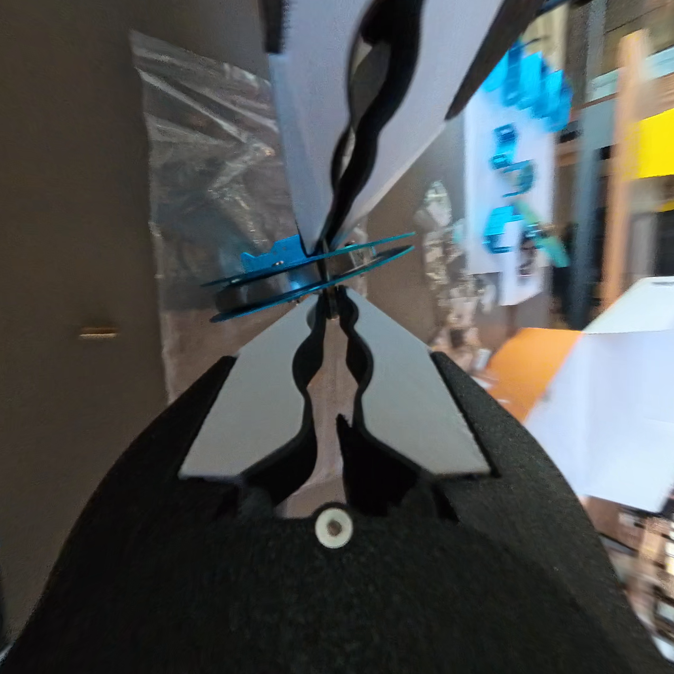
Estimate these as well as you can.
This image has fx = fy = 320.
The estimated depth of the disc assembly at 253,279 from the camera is 125 mm.
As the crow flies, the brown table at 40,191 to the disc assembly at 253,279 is 119 mm.
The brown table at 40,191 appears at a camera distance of 148 mm.
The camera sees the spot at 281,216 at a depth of 230 mm.
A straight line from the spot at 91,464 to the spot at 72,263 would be 108 mm long.
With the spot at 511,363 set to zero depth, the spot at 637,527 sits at 4055 mm.
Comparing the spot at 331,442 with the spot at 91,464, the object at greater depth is the spot at 331,442.
